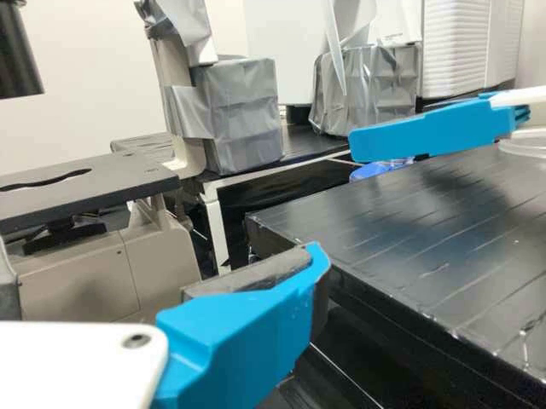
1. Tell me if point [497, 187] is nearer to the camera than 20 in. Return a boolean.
True
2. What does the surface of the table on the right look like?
It is a black, slightly shiny surface with lines running across it, as if covered in strips of tape.
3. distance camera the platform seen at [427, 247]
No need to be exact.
8 in.
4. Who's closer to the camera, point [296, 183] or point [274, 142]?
Point [274, 142].
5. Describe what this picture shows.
A gripper with bright blue fingers is in front of a black-covered table, with grey-wrapped equipment and white machines in the background of a room with pale walls.
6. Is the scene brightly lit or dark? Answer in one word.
Bright
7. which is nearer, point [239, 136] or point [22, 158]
Point [239, 136].
